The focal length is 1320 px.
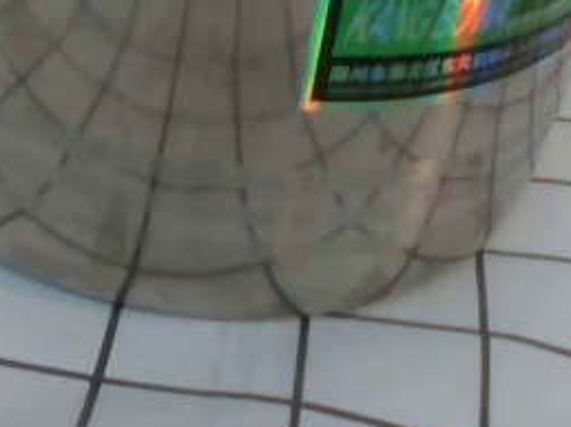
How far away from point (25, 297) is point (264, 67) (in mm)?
94

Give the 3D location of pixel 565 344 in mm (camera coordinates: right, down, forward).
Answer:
(78, 36, 366)

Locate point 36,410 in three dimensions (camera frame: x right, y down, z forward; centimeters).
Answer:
(-5.9, 4.7, 31.4)

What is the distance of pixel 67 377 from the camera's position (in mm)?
325

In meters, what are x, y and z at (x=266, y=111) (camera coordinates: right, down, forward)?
(-0.004, -0.023, 0.308)

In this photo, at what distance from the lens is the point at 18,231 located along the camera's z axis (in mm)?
343

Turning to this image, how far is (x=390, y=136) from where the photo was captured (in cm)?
32.3

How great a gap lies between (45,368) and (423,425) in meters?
0.10

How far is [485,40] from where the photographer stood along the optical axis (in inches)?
12.41

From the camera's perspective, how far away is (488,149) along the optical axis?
34.8cm

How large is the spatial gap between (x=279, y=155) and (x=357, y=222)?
0.03 meters

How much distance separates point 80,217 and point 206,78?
56 millimetres

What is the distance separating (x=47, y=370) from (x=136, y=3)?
0.307 ft

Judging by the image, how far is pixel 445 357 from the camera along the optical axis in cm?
35.3

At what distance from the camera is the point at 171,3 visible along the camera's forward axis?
0.951ft

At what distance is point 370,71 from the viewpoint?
1.005ft

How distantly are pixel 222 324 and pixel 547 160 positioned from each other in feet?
0.48

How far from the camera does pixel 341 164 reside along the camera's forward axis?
1.063 feet
